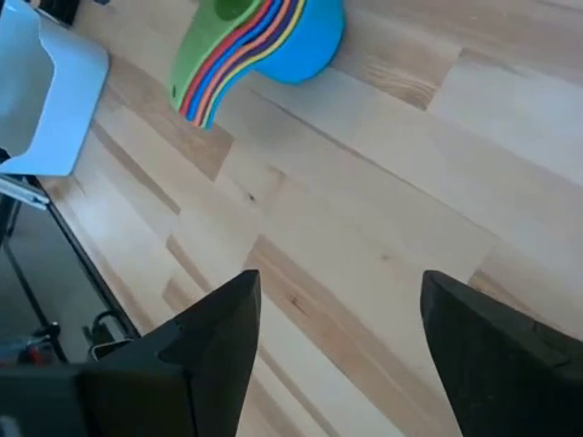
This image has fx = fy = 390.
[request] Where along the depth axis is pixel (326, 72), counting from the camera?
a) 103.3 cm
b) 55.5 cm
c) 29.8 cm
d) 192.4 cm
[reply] c
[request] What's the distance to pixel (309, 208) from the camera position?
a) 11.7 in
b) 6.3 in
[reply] a
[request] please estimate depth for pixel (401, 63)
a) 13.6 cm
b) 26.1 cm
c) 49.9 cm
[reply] b
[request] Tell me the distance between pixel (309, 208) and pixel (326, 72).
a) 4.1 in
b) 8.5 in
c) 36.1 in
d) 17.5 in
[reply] a
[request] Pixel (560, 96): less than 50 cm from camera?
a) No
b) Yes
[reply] b
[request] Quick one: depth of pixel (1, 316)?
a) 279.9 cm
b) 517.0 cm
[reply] a
